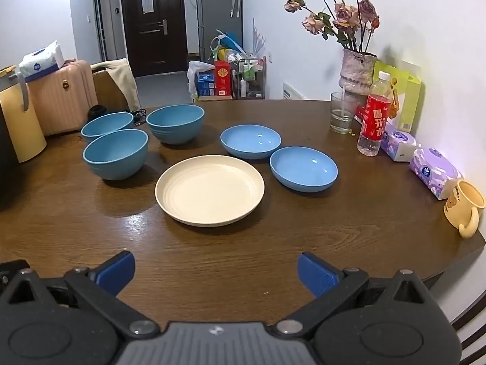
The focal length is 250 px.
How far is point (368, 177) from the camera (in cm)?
51.4
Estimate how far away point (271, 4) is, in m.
1.611
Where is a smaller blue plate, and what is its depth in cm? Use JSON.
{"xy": [303, 169], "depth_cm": 53.0}
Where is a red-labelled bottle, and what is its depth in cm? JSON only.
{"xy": [380, 100], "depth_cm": 48.7}
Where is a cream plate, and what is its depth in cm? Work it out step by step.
Pixel: (209, 190)
Edges: (155, 191), (264, 191)
Apparent size = 264 - 155 = 109 px
Actual size ~ 20.1 cm
Distance from the camera = focal length * actual size / apparent size = 250 * 20.1 / 109 = 46.1 cm
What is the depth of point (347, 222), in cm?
41.3
